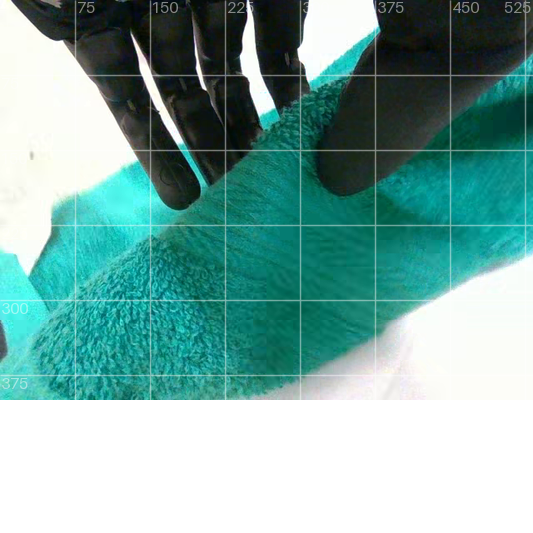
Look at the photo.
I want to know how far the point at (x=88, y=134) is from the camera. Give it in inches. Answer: That's 20.5 inches.
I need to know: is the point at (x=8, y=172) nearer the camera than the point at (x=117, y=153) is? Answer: Yes
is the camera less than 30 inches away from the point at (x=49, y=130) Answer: Yes
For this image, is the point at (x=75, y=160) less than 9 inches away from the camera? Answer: No
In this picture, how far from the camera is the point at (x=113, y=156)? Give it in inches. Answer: Depth: 21.5 inches.
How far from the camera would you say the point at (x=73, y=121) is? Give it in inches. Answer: Roughly 19.9 inches.
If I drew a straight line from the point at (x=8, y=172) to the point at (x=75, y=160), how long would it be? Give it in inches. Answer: Somewhere around 3.5 inches.
